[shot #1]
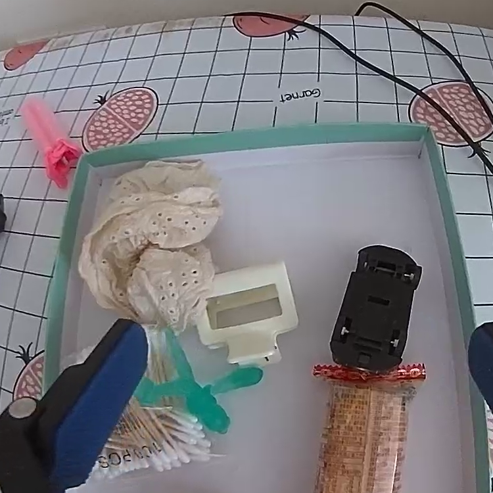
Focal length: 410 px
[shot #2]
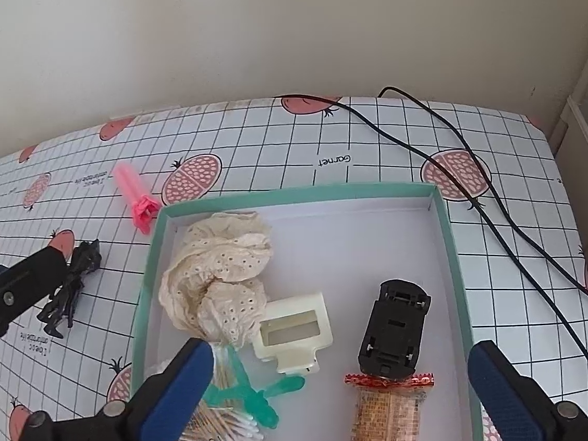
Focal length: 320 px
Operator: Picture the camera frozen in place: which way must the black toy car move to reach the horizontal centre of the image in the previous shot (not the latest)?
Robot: left
